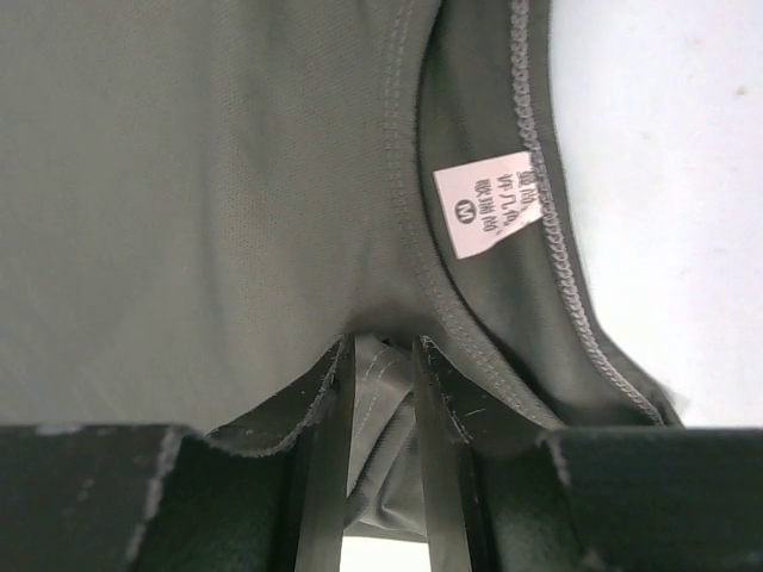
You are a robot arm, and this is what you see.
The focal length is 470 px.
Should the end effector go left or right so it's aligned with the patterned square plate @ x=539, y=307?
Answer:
The camera can't see the patterned square plate from here.
Is the white size label @ x=483, y=203 on the gripper's right or left side?
Answer:
Right
Where in the image do you see the grey cloth, and how far from the camera (in millimeters)?
Answer:
x=191, y=203, 199 millimeters
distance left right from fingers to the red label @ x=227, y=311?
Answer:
I can't tell, because I don't see any red label.
